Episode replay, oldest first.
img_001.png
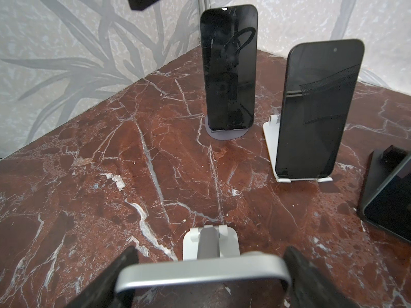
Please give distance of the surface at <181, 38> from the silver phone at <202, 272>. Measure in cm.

About 65.2 centimetres.

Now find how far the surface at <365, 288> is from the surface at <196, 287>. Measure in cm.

About 21.5 centimetres.

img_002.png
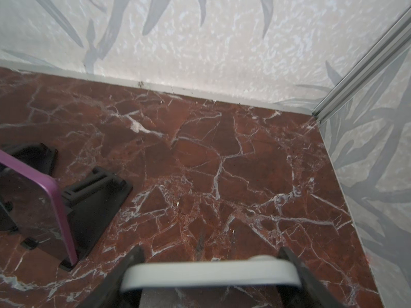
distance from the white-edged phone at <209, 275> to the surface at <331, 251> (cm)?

About 34.6 centimetres.

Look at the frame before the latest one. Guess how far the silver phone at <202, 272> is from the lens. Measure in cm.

About 6.5 centimetres.

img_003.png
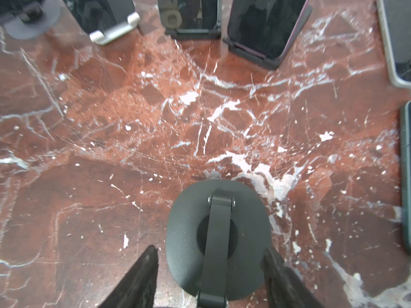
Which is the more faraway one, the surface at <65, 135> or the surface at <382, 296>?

The surface at <65, 135>.

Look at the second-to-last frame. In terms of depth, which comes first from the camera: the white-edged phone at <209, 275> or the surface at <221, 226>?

The white-edged phone at <209, 275>.

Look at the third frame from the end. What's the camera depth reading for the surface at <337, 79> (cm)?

About 17.9 centimetres.

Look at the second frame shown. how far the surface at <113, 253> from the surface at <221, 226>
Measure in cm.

About 16.3 centimetres.

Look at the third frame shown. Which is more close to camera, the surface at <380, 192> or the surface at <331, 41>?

The surface at <380, 192>.

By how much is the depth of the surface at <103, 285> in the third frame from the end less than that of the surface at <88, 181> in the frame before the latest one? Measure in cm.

17.2 centimetres.

